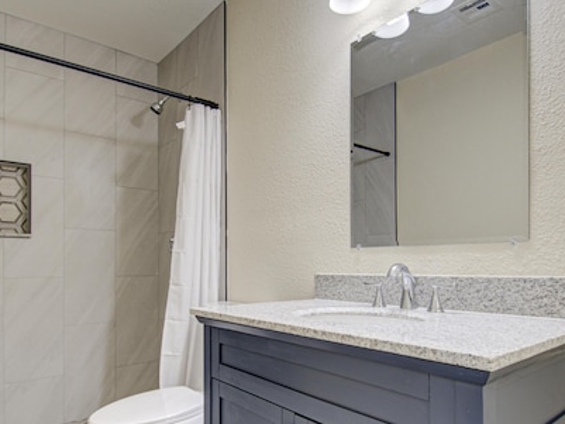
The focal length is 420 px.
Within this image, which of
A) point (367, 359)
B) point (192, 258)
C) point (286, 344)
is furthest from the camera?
point (192, 258)

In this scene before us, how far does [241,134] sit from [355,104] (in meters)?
0.79

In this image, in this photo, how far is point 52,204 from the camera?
2603mm

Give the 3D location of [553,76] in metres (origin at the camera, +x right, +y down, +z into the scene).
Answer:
(0.67, -0.33, 1.02)

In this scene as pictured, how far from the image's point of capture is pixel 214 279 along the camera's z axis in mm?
2136

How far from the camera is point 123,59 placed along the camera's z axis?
296 cm

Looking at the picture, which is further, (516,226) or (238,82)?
(238,82)

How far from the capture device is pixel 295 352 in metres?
0.95

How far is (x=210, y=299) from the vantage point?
212cm

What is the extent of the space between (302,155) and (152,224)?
5.18ft

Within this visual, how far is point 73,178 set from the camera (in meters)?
2.69

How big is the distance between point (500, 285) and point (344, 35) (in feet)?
3.51

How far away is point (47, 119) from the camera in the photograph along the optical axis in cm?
262

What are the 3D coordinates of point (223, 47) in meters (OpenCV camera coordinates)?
(-0.32, -0.90, 2.35)

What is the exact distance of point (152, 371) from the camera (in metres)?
2.84

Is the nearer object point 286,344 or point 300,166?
point 286,344

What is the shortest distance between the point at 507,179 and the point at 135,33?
2437 mm

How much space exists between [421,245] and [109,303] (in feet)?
7.16

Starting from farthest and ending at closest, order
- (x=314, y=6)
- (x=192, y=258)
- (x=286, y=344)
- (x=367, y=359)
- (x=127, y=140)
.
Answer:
1. (x=127, y=140)
2. (x=192, y=258)
3. (x=314, y=6)
4. (x=286, y=344)
5. (x=367, y=359)

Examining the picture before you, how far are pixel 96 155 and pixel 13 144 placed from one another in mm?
446

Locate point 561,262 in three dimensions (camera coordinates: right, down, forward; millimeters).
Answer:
(669, 122, 974)

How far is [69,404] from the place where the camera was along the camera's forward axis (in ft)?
8.31

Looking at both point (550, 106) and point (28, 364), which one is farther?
point (28, 364)
